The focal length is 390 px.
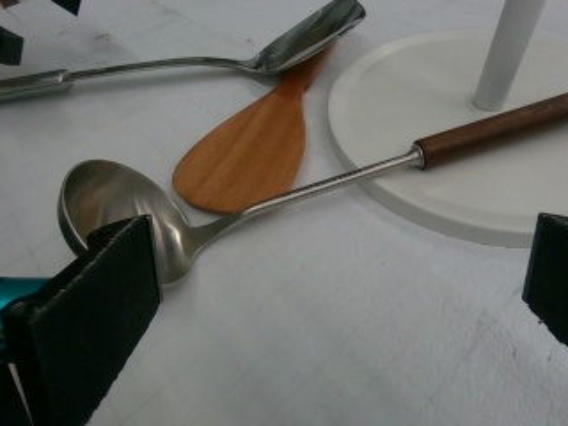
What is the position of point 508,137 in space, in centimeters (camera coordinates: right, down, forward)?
(12.5, -4.2, 20.8)

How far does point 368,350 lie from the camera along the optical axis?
0.163 metres

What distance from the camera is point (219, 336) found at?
0.576 ft

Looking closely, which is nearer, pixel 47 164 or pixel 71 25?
pixel 47 164

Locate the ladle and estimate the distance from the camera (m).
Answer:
[173, 238], 0.204 m

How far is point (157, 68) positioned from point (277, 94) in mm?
123

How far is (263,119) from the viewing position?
10.43 inches

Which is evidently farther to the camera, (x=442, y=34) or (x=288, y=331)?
(x=442, y=34)

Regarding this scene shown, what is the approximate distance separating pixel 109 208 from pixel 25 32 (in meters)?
0.360

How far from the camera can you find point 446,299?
174 mm

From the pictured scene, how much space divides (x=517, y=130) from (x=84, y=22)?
439 millimetres

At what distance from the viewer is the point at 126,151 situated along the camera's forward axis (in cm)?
27.0

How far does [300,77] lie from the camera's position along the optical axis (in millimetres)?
292

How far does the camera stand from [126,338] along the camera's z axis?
0.253 ft

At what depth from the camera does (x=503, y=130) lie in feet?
0.678

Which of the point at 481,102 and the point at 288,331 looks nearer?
the point at 288,331

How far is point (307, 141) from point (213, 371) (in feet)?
0.500

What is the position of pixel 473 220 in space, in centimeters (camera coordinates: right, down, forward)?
(9.4, 0.4, 18.7)
